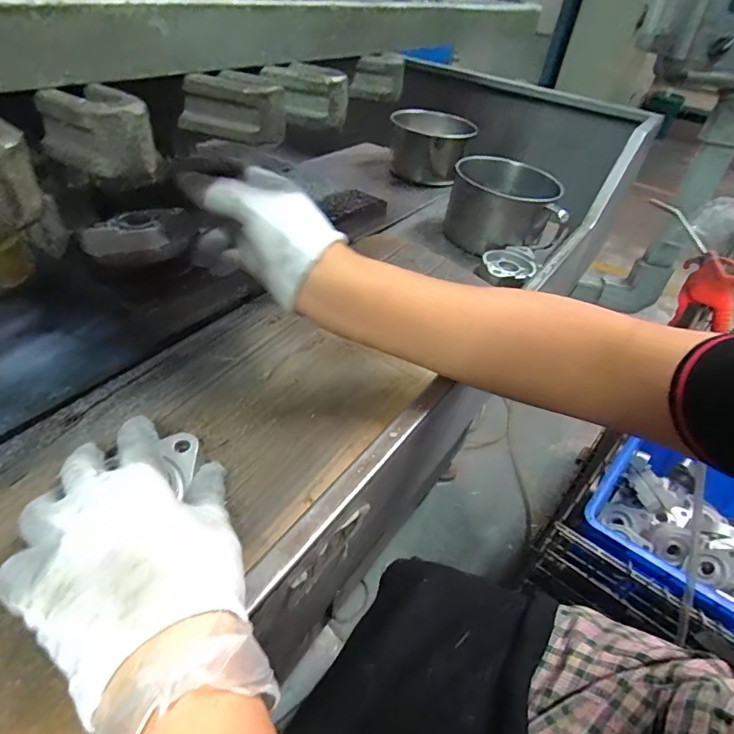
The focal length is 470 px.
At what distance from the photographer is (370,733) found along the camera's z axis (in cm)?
49.1

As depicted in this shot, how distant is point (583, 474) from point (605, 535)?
538 mm

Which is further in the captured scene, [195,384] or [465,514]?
[465,514]

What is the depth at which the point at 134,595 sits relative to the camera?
19.3 cm

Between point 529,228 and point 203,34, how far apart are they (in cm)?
52.4

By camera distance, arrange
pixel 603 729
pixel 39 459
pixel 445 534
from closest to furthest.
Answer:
pixel 39 459 → pixel 603 729 → pixel 445 534

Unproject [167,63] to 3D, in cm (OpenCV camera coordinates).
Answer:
(-9.7, -14.7, 23.5)

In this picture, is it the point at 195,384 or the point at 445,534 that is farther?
the point at 445,534

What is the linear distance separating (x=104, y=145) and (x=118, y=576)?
0.594ft

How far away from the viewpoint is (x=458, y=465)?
1.434 meters

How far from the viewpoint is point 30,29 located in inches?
7.29

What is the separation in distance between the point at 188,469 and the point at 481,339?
0.694 feet

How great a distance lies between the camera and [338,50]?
332mm

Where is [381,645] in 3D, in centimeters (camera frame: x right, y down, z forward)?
(1.7, 33.0, 54.7)

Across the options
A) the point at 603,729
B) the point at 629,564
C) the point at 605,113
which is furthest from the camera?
the point at 605,113

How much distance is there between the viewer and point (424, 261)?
55.1cm

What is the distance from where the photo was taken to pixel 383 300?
0.313 metres

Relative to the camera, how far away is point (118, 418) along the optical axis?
1.073 ft

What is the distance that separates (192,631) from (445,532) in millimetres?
1161

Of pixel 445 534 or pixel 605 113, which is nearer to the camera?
pixel 605 113

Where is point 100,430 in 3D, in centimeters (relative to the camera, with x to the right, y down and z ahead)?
(-18.2, 4.4, 31.8)

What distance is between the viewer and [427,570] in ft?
2.080

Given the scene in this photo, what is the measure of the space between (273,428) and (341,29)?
0.276 m
